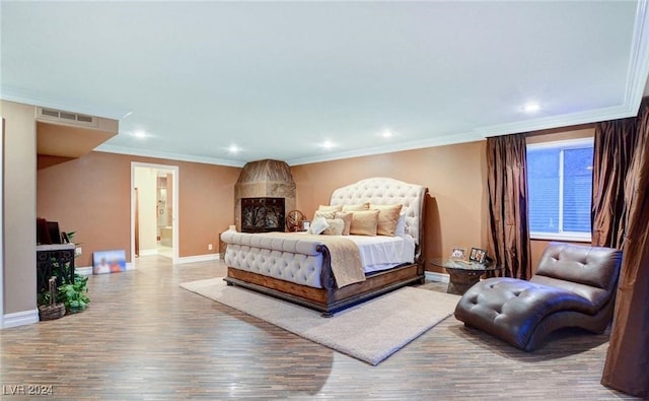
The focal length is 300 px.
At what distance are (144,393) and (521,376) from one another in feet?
8.64

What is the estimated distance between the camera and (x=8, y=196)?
10.3ft

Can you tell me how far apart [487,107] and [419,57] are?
1.68 m

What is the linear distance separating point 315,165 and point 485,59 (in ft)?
16.1

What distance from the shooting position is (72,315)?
3.50m

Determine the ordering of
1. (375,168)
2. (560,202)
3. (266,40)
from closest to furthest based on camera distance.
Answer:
(266,40) < (560,202) < (375,168)

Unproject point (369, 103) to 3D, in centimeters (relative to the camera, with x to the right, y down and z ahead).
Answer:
(51, -110, 345)

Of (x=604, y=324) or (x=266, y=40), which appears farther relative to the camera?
(x=604, y=324)

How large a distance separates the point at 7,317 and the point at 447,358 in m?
4.28

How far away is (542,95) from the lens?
3.24 m

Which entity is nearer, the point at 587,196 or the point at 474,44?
the point at 474,44

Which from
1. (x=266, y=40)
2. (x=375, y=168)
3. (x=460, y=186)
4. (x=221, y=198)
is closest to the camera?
(x=266, y=40)

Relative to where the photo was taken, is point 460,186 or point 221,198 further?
point 221,198

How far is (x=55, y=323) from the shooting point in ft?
10.7

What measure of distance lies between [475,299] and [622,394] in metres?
1.16

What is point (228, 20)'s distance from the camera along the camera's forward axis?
1903 mm

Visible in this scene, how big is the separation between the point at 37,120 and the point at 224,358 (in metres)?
3.31

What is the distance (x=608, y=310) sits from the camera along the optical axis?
2.94 meters

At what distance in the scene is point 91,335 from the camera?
2.93 meters

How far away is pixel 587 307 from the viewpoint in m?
2.80

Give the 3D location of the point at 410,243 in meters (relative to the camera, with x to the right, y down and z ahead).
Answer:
(1.38, 0.68, 4.89)

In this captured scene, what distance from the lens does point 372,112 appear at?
3.78 metres

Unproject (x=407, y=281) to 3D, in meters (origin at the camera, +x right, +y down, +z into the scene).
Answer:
(1.27, 1.25, 4.70)
